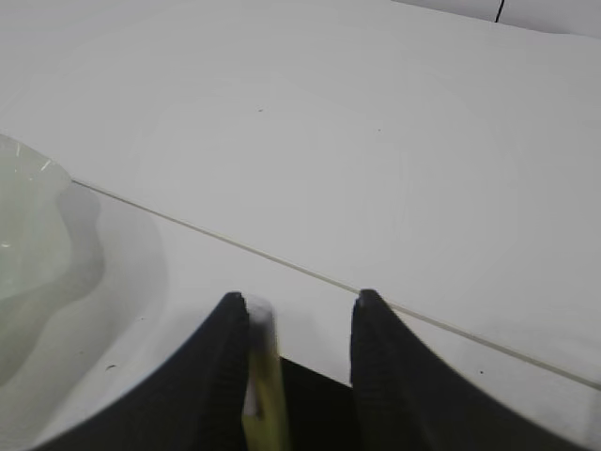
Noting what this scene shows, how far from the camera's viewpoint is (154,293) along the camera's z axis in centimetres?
28.0

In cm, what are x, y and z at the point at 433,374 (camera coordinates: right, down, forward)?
(2.2, 2.8, 7.9)

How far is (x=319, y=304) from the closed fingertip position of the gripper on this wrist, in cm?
16.5

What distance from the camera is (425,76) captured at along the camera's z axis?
21.29 inches

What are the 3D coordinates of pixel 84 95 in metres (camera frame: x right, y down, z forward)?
(-0.214, -0.111, 0.458)

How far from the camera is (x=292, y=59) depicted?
1.810 ft

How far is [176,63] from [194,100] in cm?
8.9

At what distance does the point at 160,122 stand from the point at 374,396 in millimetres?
384

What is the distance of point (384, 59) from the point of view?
22.33 inches

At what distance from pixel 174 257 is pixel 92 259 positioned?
5.1cm

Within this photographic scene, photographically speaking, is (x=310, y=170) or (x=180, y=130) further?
(x=180, y=130)

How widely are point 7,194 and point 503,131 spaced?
0.424 meters

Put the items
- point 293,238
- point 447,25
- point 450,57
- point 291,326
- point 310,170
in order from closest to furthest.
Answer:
1. point 291,326
2. point 293,238
3. point 310,170
4. point 450,57
5. point 447,25

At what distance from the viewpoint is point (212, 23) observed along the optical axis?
618 mm

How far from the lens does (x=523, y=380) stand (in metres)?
0.253

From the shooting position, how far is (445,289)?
0.299 m

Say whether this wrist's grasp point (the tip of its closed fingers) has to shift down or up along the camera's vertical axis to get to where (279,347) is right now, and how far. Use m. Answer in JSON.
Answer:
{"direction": "down", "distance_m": 0.052}

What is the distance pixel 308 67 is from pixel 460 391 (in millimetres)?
504

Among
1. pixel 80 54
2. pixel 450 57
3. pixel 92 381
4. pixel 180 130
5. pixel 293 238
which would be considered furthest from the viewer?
pixel 450 57

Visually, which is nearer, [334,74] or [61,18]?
[334,74]

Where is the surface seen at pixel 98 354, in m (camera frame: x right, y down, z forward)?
(-0.109, 0.078, 0.247)

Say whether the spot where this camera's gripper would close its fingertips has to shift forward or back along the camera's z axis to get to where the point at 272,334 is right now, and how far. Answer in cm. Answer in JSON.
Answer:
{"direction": "forward", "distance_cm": 14.2}

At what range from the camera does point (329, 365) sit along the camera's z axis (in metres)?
0.250

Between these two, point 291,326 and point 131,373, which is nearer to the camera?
point 131,373

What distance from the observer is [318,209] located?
0.350 metres

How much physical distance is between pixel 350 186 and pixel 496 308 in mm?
142

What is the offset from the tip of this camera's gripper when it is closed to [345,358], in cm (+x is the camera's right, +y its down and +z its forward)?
(2.5, 5.8, 13.4)
